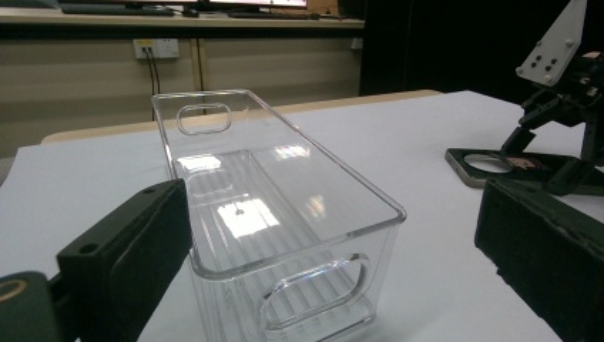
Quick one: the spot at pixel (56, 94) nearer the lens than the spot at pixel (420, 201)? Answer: No
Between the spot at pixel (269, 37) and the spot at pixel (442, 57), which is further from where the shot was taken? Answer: spot at pixel (442, 57)
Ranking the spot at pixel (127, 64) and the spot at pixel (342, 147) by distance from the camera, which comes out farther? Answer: spot at pixel (127, 64)
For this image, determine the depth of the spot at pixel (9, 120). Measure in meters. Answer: 1.16
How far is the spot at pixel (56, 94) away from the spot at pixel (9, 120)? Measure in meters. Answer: 0.18
